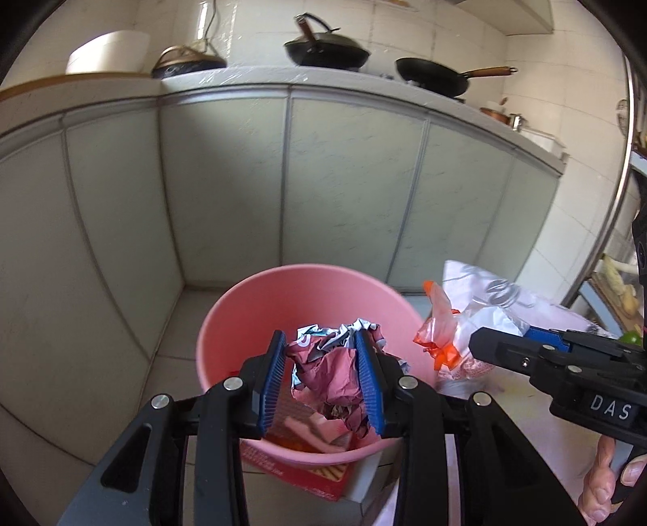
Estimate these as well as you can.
[request] camera to the spot at pixel (396,274) distance pls
A: 16.8 inches
B: 36.5 inches
[reply] B: 36.5 inches
[request] What's the distance from my viewpoint to the spot at pixel (172,136)?
A: 21.1 inches
B: 11.1 inches
C: 40.3 inches
D: 5.8 inches
[reply] A: 21.1 inches
[request] Is the spot at pixel (502,218) at less than 20 inches from the camera?
A: Yes
B: No
[reply] B: No
[request] What's the range from the camera to the spot at pixel (257,206)?
A: 41.2 inches
B: 28.1 inches
[reply] B: 28.1 inches
[request] From where this photo was taken, how far away is the spot at pixel (468,255)?
A: 124.7 inches
B: 35.4 inches
C: 53.9 inches
D: 82.0 inches
[reply] B: 35.4 inches
[request] Which is further off, the spot at pixel (451,388) or the spot at pixel (241,158)?
A: the spot at pixel (451,388)
B: the spot at pixel (241,158)
[reply] B: the spot at pixel (241,158)
[request] What's the as-the-crow-flies distance from the spot at pixel (257,206) to the spot at pixel (172,136)?
A: 13.7 inches
B: 22.5 inches
[reply] A: 13.7 inches
